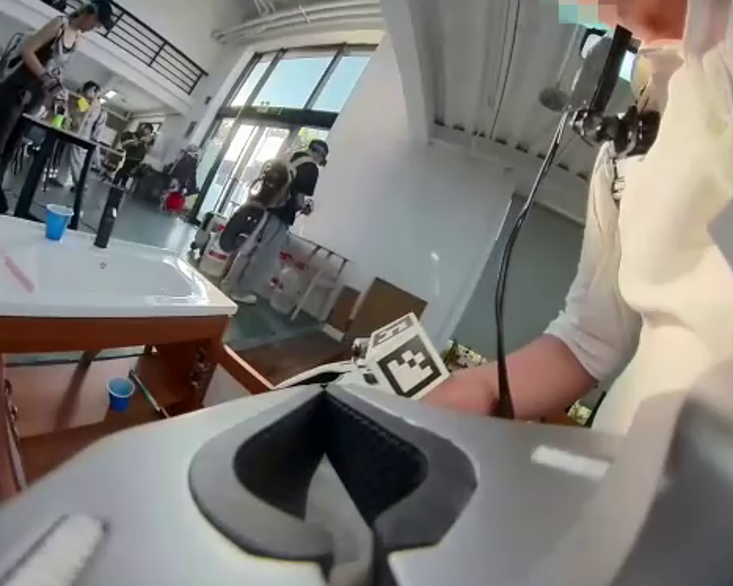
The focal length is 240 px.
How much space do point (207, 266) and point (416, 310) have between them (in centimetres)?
220.9

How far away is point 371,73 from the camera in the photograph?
260.9 cm

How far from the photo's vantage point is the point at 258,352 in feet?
4.974

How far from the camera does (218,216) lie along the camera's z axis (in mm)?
2361

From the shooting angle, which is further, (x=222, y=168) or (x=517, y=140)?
(x=222, y=168)

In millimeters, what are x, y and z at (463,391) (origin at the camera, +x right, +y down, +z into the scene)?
(112, 112, 260)

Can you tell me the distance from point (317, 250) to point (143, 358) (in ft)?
6.281

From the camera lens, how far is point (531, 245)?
7.855 ft

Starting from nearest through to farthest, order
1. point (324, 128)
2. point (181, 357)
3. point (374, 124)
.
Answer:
point (181, 357) < point (374, 124) < point (324, 128)

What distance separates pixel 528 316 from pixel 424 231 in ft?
4.789

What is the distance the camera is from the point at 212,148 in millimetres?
3703

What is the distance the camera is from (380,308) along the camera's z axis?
2605mm

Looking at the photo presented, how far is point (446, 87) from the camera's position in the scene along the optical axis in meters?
1.766

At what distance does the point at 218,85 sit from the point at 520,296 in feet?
21.769

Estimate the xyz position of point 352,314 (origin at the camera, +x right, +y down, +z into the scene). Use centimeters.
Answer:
(-15.7, 25.0, 268.0)

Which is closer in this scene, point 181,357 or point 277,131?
point 181,357

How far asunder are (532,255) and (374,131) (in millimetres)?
2369

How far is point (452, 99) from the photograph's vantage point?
1894mm

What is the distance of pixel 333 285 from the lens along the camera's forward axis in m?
2.460

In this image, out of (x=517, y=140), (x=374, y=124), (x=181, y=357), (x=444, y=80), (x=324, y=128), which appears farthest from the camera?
(x=324, y=128)

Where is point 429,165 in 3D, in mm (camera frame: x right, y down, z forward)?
(759, -1434, 2497)

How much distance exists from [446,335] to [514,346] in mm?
783

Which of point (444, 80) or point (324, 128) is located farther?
point (324, 128)
